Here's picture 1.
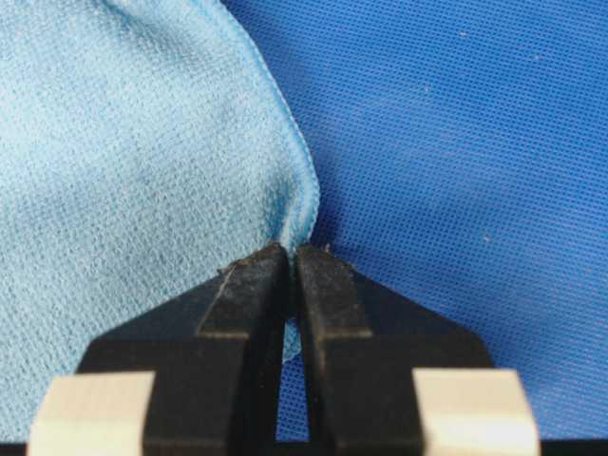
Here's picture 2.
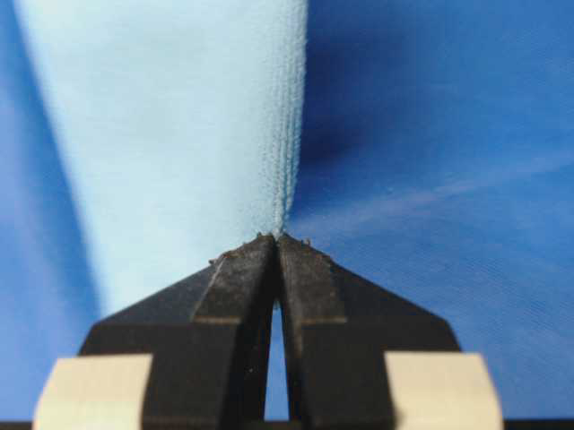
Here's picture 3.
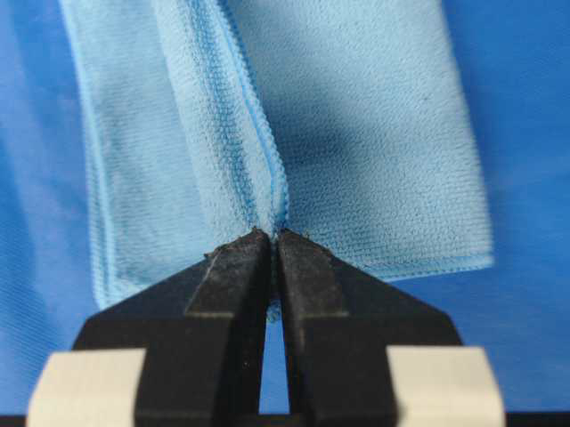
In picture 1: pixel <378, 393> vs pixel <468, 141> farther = Pixel <468, 141>
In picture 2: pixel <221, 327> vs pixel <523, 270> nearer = Pixel <221, 327>
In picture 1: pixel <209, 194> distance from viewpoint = 153 mm
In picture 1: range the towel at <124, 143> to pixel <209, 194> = 25 mm
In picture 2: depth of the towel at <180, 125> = 252 mm
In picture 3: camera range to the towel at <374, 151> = 204 mm
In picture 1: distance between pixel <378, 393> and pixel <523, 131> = 110 mm
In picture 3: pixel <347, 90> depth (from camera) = 206 mm
